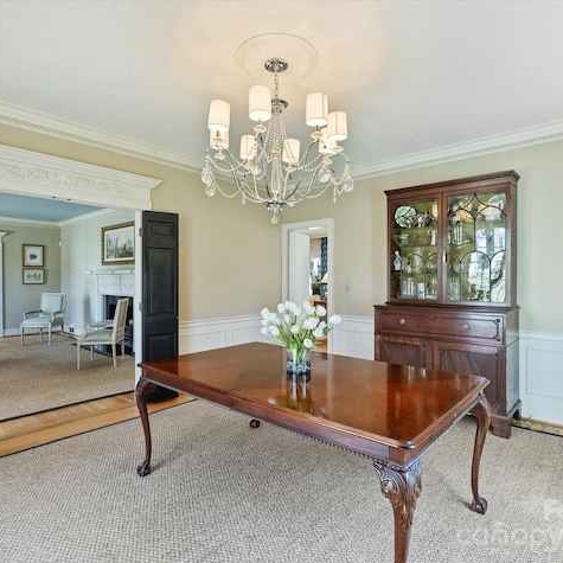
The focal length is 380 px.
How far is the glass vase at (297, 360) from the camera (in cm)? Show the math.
Edges: (297, 347), (297, 376)
Real size ≈ 16.2 cm
Apparent size = 376 - 347 = 29 px
Depth = focal length · real size / apparent size = 380 · 16.2 / 29 = 212.3 cm
